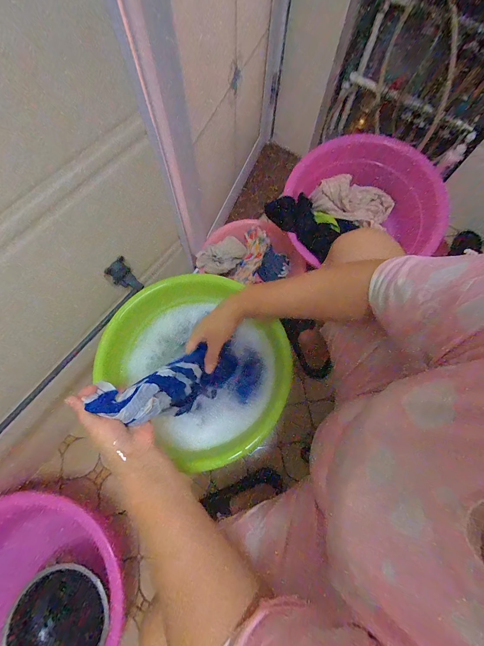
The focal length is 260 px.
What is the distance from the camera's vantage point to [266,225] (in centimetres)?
84.3

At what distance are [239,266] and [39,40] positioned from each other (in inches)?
22.89

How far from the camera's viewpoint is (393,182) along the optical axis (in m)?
0.793

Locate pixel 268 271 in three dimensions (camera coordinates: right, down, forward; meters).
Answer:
(0.085, -0.167, 0.849)

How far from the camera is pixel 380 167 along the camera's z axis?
2.535 feet

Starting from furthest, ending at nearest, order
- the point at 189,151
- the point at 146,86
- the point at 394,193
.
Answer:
the point at 394,193 > the point at 189,151 > the point at 146,86

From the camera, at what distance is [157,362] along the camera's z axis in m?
0.519

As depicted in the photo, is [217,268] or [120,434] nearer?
[120,434]

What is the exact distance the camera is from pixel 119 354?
19.37 inches

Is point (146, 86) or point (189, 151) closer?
point (146, 86)

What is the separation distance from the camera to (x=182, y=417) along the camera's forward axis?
0.465 metres

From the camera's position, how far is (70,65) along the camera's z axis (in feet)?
1.166

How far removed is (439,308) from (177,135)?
74.0 cm

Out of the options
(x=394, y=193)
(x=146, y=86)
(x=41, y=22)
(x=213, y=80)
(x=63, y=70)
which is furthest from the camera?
(x=394, y=193)

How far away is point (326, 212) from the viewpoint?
0.779 metres

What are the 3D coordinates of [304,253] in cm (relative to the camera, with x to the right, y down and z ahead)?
(17.3, -19.3, 72.5)

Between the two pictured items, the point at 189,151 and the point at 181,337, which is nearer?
the point at 181,337

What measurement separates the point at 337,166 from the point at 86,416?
0.910 metres

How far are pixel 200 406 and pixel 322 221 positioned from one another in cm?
63.0

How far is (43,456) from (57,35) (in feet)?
2.735

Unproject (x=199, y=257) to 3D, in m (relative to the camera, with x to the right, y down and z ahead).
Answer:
(-0.127, -0.195, 0.776)

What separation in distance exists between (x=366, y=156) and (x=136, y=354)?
81.8 cm

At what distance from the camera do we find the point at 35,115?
399mm
